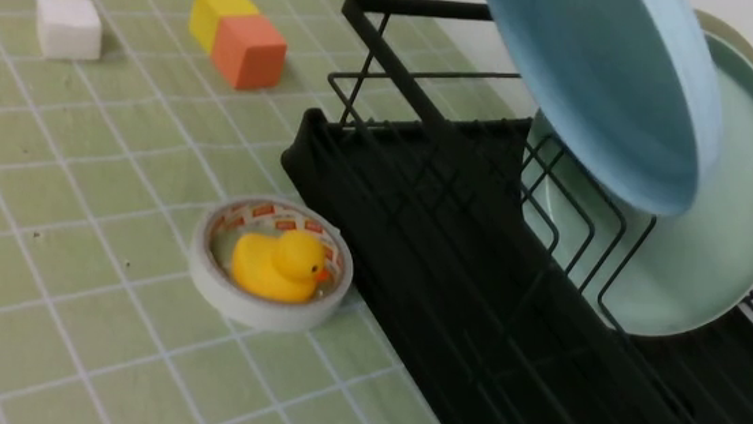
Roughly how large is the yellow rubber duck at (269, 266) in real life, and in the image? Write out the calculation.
True size ~ 5.2 cm
Endpoints: (232, 266), (324, 266)
Size in pixels = 324 - 232 = 92 px
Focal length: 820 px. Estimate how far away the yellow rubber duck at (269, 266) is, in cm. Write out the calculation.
Distance from the camera = focal length * true size / size in pixels = 820 * 5.2 / 92 = 46.3 cm
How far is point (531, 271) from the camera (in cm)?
56.7
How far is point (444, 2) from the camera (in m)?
0.525
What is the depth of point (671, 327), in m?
0.520
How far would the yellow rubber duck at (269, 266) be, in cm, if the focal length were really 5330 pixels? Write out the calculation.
Distance from the camera = focal length * true size / size in pixels = 5330 * 5.2 / 92 = 301.3 cm
